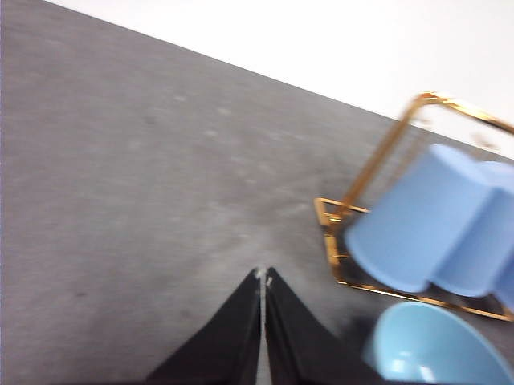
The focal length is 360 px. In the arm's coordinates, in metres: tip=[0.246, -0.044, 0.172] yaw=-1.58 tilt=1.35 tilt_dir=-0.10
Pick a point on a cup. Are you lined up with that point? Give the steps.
Cup: pixel (400, 242)
Spot straight below the gripper: below the image
Gap right in the image ≈ 0.143 m
Gap up in the image ≈ 0.139 m
Image right, in the arm's axes = (cos(yaw), sin(yaw)) = (cos(-1.58), sin(-1.58)) = (-0.009, -1.000)
Image up, in the arm's axes = (-sin(yaw), cos(yaw)) = (1.000, -0.009)
Move = gap right × image right + gap up × image up = 0.143 × (-0.009, -1.000) + 0.139 × (1.000, -0.009) = (0.138, -0.144) m
Target = tip + move = (0.246, -0.044) + (0.138, -0.144) = (0.384, -0.188) m
Distance to move = √(0.138² + (-0.144)²) = 0.199 m
Lined up (within 0.02 m)? 0.199 ≥ 0.02, so no
